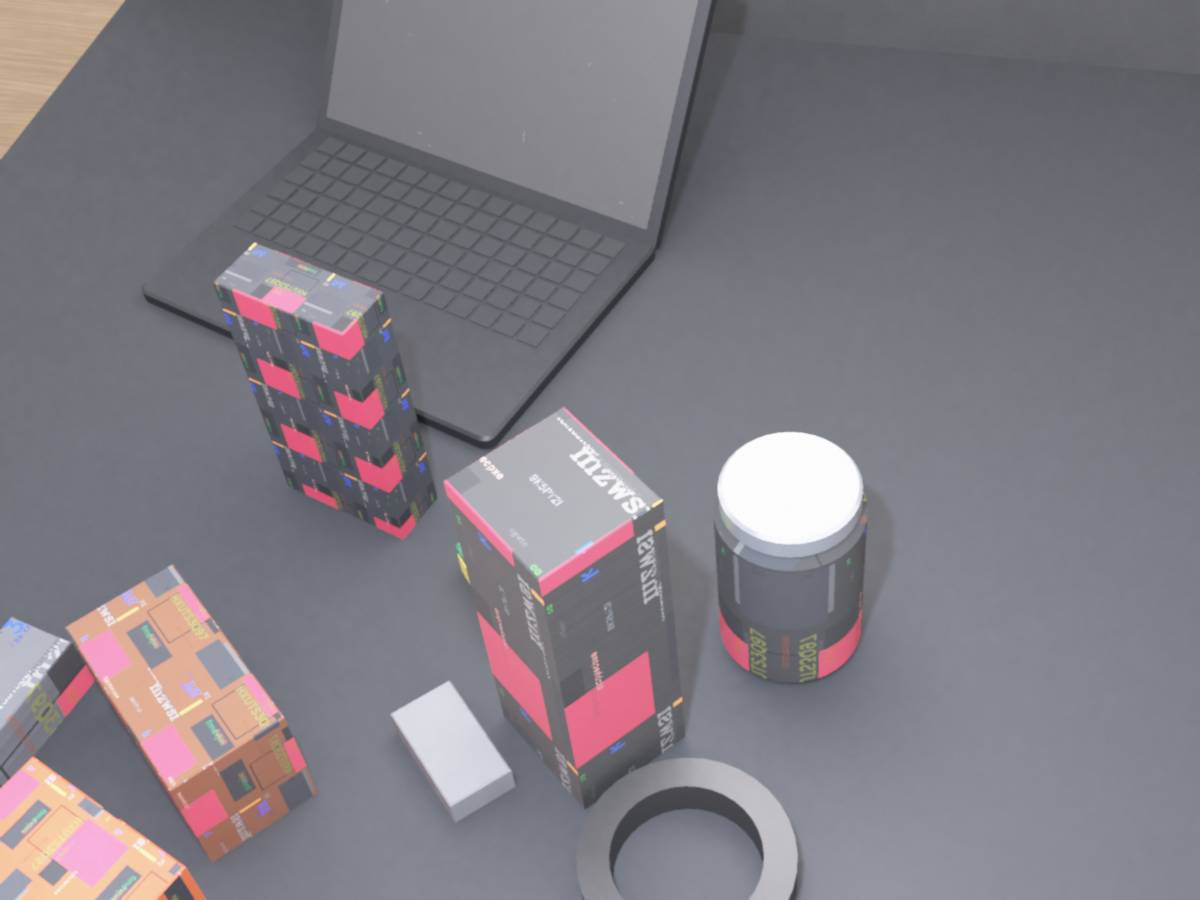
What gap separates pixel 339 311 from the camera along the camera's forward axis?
84.1cm

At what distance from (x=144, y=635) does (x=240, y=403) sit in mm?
247

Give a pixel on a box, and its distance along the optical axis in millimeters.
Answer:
(329,386), 876 millimeters

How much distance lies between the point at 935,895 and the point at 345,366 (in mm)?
404

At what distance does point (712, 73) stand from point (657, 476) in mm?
404

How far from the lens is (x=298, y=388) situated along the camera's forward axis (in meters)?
0.897

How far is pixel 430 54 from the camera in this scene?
3.766ft

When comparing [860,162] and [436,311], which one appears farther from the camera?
[860,162]

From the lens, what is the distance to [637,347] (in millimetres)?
1049

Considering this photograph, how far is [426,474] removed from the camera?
957mm

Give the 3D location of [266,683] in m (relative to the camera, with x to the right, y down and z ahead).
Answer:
(-0.188, 0.132, 0.902)

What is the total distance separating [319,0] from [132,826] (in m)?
0.763

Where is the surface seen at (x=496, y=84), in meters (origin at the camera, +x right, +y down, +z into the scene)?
(-0.073, -0.257, 1.126)

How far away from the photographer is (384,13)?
1160 mm

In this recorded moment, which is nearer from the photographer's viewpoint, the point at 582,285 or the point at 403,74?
the point at 582,285

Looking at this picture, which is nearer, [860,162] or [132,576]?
[132,576]

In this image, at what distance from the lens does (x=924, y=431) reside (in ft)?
3.215

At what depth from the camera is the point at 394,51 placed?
3.816 feet
